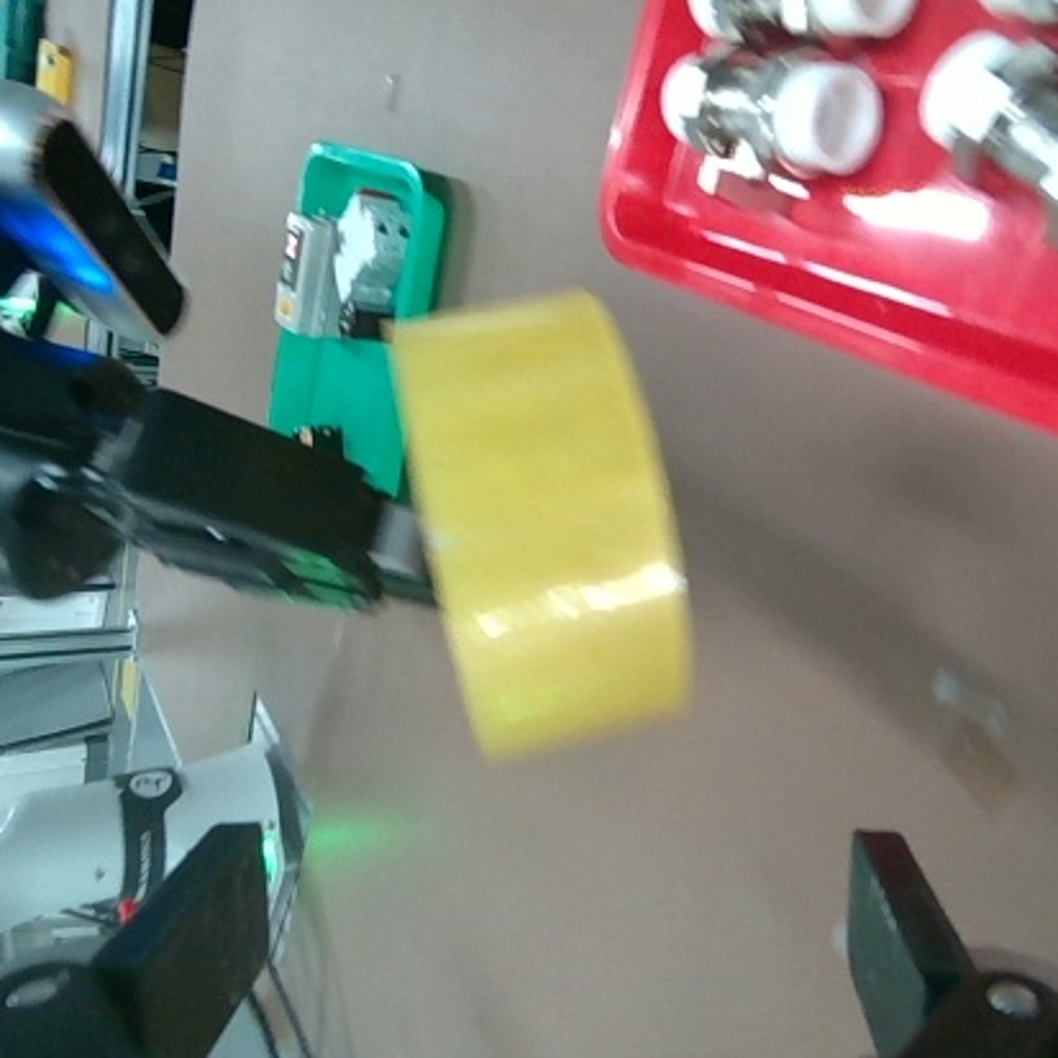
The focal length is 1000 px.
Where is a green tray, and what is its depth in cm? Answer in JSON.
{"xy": [334, 382], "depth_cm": 89.6}
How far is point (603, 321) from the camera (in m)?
0.246
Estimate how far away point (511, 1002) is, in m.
0.655
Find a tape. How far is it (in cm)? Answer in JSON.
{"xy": [539, 485], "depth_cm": 22.6}
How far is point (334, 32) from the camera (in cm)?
91.5
